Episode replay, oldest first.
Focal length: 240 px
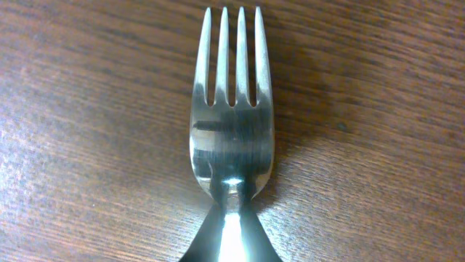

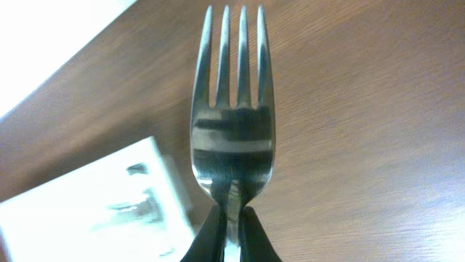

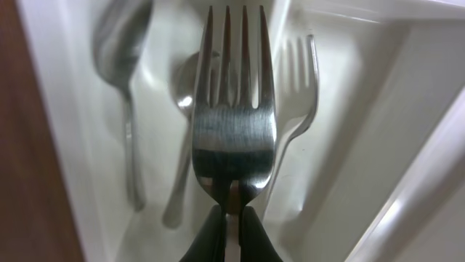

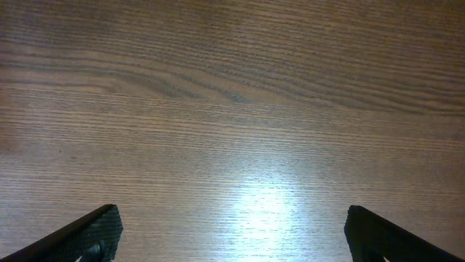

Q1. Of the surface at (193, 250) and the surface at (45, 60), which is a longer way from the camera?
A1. The surface at (193, 250).

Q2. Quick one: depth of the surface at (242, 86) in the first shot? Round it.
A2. 8 centimeters.

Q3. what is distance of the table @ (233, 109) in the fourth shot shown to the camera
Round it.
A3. 19 centimeters.

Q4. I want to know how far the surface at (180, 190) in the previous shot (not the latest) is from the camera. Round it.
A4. 22 centimeters.

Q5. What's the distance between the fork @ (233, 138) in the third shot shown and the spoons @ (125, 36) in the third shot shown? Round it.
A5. 11 centimeters.

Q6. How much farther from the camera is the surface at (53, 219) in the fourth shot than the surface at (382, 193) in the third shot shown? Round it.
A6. 3 centimeters.

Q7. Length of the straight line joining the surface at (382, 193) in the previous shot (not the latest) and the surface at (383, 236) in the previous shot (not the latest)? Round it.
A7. 11 centimeters.

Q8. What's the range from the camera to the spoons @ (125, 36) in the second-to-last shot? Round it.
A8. 15 centimeters.

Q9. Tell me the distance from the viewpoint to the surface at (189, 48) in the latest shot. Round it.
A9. 17 centimeters.

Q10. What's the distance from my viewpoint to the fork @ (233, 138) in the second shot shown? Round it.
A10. 9 centimeters.

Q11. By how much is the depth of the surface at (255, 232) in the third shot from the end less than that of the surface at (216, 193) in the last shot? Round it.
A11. 14 centimeters.

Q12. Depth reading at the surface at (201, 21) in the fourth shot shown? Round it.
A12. 17 centimeters.

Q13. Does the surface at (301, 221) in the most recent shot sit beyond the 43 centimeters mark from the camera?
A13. No.

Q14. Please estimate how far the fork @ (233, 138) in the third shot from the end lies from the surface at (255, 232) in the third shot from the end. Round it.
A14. 4 centimeters.

